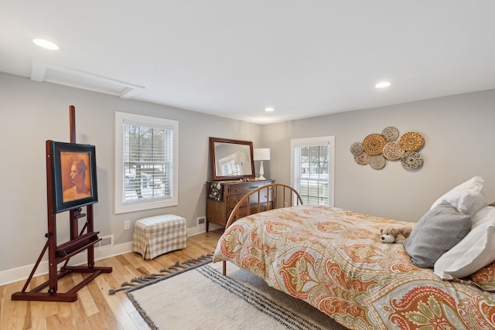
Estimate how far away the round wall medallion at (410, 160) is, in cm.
327.7
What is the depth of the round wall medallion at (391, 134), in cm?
347.7
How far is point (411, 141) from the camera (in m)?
3.273
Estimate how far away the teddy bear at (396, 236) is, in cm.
186.7
